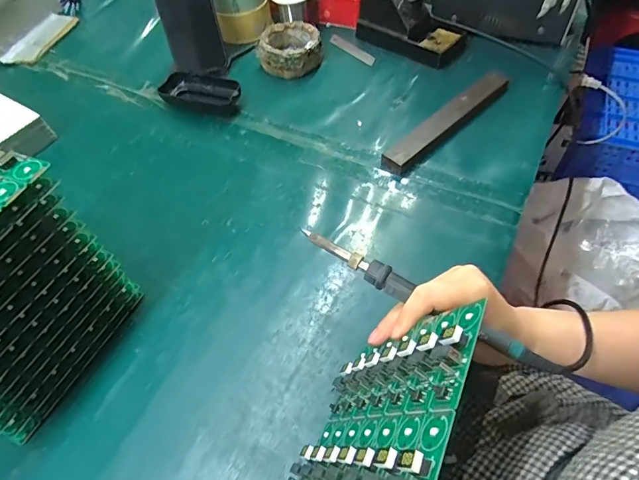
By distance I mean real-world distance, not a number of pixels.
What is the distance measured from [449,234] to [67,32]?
714 mm

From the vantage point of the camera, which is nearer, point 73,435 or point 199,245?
point 73,435

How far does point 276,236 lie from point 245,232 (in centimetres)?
3.4

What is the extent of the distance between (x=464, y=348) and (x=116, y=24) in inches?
32.22

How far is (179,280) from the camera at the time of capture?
0.418m

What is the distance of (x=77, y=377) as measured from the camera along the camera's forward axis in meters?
0.365

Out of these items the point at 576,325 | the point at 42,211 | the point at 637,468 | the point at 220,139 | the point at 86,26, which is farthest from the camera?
the point at 86,26

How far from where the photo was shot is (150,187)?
50.1 centimetres

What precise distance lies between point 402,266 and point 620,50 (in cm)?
117.9

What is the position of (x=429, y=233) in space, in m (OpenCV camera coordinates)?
(0.112, -0.007, 0.424)

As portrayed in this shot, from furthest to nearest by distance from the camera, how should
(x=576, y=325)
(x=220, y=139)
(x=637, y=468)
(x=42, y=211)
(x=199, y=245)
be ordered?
(x=220, y=139) → (x=199, y=245) → (x=576, y=325) → (x=42, y=211) → (x=637, y=468)

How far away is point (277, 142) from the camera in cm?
51.7

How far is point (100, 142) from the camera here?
0.546 meters

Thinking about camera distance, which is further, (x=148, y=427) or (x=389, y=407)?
(x=148, y=427)

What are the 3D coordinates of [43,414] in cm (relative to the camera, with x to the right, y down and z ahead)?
(-22.9, 14.5, 34.6)

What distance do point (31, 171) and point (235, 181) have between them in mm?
226

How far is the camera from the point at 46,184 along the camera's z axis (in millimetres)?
296

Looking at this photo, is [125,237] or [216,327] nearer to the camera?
[216,327]

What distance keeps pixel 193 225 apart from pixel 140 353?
0.151 meters

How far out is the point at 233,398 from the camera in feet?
1.130

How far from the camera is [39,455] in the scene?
1.103 ft

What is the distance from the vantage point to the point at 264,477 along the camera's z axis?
31.0 centimetres

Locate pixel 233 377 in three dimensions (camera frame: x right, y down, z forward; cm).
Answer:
(-7.3, 11.7, 35.4)
